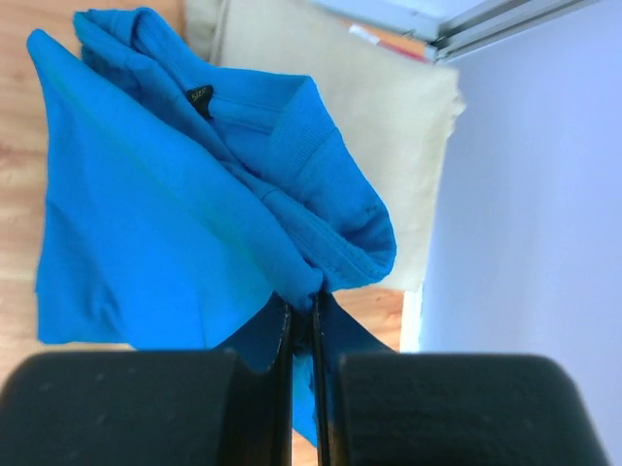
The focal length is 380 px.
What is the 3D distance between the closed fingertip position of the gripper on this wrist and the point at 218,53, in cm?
20.1

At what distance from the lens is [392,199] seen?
1.140 ft

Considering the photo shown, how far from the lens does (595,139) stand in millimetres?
306

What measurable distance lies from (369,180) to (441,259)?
174mm

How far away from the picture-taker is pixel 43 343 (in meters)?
0.27

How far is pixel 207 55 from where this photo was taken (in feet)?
0.90

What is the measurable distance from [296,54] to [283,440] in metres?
0.28

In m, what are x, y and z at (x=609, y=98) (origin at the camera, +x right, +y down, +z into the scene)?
(0.243, -0.106, 0.297)

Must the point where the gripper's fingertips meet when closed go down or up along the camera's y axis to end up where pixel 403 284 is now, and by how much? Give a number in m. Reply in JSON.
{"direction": "down", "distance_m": 0.031}

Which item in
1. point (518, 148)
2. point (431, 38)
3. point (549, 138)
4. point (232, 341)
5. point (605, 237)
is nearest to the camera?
point (232, 341)

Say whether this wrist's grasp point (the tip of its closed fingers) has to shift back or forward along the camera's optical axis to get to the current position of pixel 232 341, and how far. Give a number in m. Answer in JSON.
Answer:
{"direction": "back", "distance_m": 0.066}

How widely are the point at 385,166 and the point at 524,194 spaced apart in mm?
142

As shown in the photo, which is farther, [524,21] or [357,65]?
[524,21]

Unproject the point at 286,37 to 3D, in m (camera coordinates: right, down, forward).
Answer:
(-0.016, -0.148, 0.286)

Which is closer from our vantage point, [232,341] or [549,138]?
[232,341]

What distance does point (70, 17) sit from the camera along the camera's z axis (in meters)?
0.25

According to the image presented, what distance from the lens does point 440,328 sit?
1.468 feet

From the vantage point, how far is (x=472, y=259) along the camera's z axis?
1.349ft

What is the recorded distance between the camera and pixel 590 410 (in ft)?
1.01

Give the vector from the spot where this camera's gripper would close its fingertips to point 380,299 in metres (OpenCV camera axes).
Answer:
(0.079, 0.052, 0.249)

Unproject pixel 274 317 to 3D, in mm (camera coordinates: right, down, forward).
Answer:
(-8, 22, 97)

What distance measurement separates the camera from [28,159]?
0.827 feet

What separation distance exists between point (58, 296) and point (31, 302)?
2.18 inches

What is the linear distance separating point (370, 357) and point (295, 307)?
0.242 ft

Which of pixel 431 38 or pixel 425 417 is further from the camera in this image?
pixel 431 38

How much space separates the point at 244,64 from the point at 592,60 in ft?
0.94

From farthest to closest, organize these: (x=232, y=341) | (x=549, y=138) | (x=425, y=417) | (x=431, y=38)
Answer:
(x=431, y=38)
(x=549, y=138)
(x=232, y=341)
(x=425, y=417)
